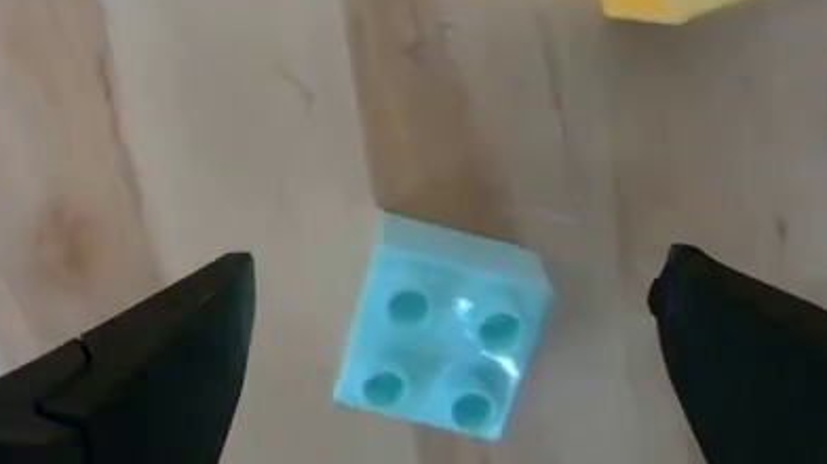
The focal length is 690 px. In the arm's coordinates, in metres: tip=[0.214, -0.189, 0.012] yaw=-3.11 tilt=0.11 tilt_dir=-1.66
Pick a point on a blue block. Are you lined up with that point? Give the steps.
Blue block: at (456, 296)
Spot straight below the gripper: (449, 262)
Error right in the image: about 0.002 m
Error up in the image: about -0.006 m
Image right, in the arm's axes = (cos(yaw), sin(yaw)) = (cos(-3.11), sin(-3.11)) = (-1.000, -0.032)
Image up, in the arm's axes = (-sin(yaw), cos(yaw)) = (0.032, -1.000)
Move = error right * image right + error up * image up = 0.002 * (-1.000, -0.032) + (-0.006) * (0.032, -1.000) = (-0.002, 0.006) m
Target = tip + move = (0.214, -0.189) + (-0.002, 0.006) = (0.212, -0.183) m
Length of the move = sqrt((-0.002)^2 + 0.006^2) = 0.006 m
Lined up (within 0.02 m)? 0.006 < 0.02, so yes
